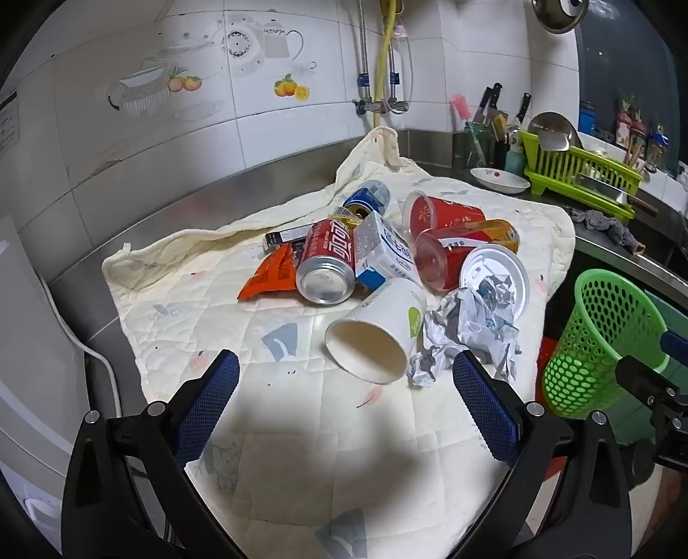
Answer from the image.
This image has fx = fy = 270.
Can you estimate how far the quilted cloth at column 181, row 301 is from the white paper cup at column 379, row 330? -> 29.3 centimeters
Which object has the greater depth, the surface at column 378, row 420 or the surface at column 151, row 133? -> the surface at column 151, row 133
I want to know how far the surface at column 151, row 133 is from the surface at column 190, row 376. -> 37.3 centimeters
